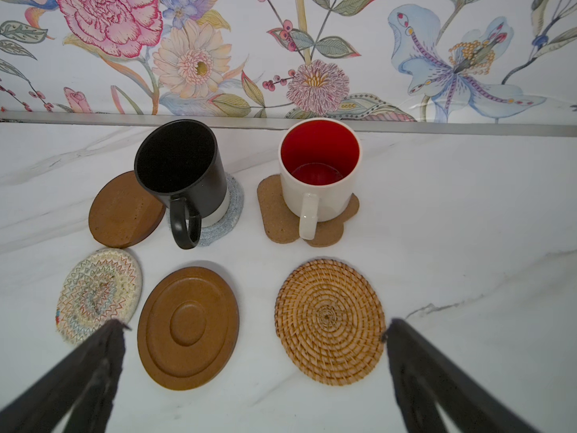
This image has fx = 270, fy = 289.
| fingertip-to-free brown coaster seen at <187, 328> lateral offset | Left: 7 cm. |
